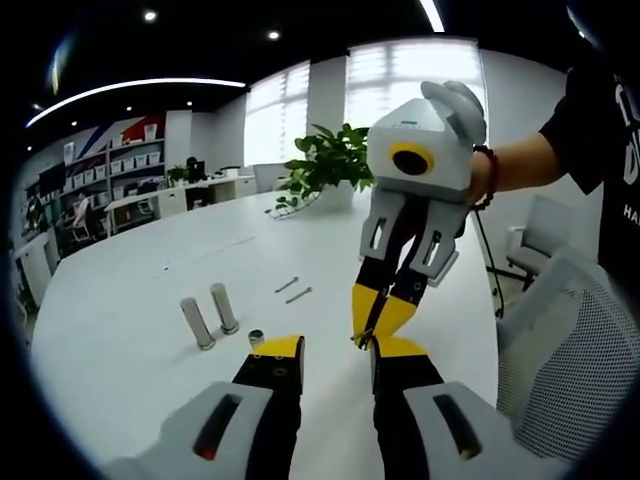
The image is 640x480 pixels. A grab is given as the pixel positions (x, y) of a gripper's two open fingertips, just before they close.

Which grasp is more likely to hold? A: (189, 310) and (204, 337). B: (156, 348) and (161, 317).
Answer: A

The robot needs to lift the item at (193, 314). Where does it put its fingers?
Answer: [[181, 329], [211, 317]]

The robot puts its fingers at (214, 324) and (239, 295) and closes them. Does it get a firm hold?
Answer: Yes

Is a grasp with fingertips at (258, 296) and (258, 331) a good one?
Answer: No

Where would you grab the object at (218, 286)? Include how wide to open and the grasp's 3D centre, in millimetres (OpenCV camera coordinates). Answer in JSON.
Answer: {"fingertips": [[208, 312], [238, 303]], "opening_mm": 40, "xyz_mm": [-133, 78, 224]}

